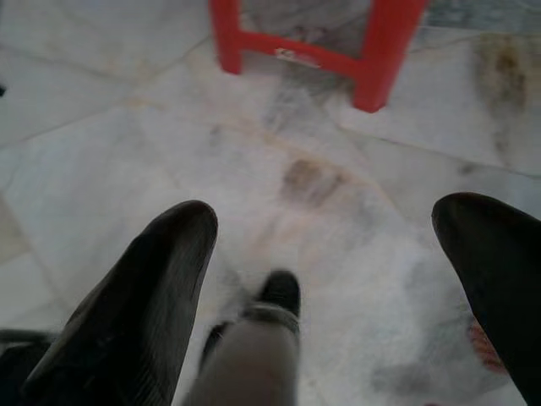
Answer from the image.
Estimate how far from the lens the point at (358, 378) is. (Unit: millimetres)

I'd say 598 millimetres.

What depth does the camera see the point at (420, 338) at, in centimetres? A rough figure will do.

Around 60 centimetres.

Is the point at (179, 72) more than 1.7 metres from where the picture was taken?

No.

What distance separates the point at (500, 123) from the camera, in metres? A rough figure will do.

0.63 metres, roughly.

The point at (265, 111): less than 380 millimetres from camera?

No.

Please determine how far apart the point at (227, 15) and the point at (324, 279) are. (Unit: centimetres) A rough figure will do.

The distance is about 47 centimetres.

